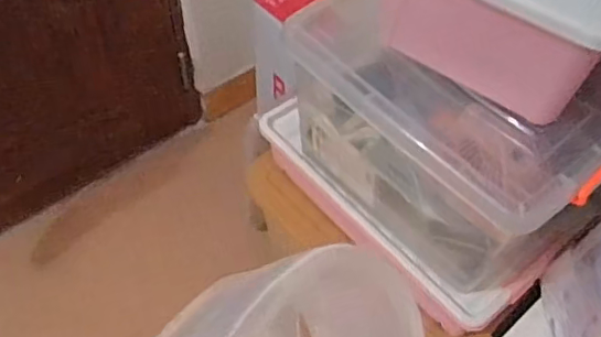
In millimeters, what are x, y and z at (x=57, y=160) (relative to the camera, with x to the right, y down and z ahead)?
(-618, -19, 1647)

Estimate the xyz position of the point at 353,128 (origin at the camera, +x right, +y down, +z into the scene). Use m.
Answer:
(0.088, -0.064, 1.009)

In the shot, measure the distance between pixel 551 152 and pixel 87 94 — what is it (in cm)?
114.6

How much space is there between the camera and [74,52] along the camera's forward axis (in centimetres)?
153.3

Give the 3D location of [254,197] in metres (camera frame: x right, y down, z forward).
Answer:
(-0.098, 0.065, 1.372)

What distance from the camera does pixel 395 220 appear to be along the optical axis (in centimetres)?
103.6

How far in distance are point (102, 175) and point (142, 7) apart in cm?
47.7

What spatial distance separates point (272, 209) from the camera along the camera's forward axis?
4.408 feet

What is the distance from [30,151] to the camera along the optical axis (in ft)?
5.249

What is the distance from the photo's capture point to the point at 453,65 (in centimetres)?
92.7

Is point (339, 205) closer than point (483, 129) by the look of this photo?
No

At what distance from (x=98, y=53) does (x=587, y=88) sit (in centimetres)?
113.2

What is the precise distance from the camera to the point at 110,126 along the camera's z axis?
65.78 inches

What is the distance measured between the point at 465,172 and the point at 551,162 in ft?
0.664

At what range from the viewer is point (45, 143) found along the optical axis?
161.3 centimetres

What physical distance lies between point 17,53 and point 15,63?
0.025 m

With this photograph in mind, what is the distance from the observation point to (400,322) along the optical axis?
0.299 m

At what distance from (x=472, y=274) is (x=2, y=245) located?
117.9 centimetres

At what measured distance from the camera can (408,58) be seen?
0.965 metres
